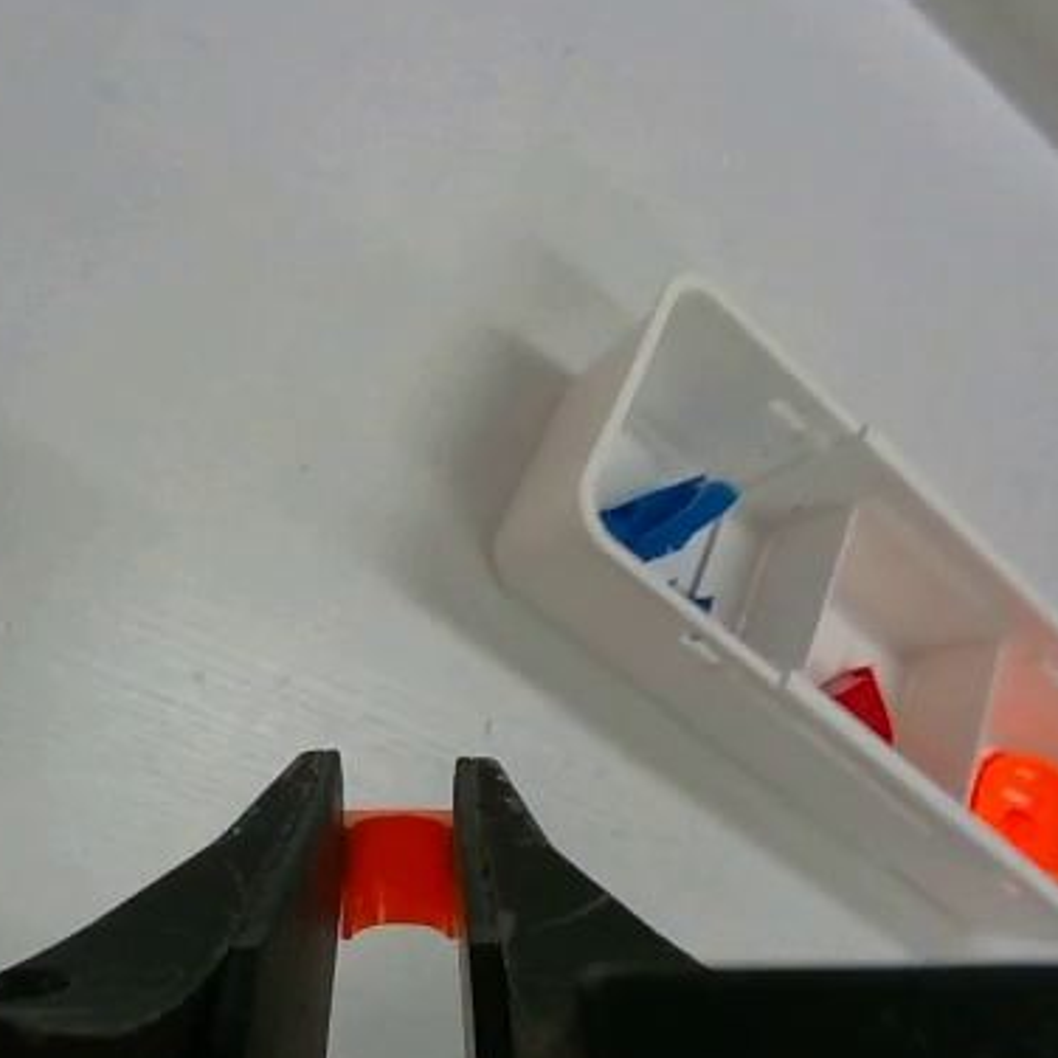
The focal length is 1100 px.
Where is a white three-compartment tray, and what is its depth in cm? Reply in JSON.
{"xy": [882, 581], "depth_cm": 39.6}
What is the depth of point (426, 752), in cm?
31.7
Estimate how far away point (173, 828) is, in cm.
27.6
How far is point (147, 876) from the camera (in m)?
0.271
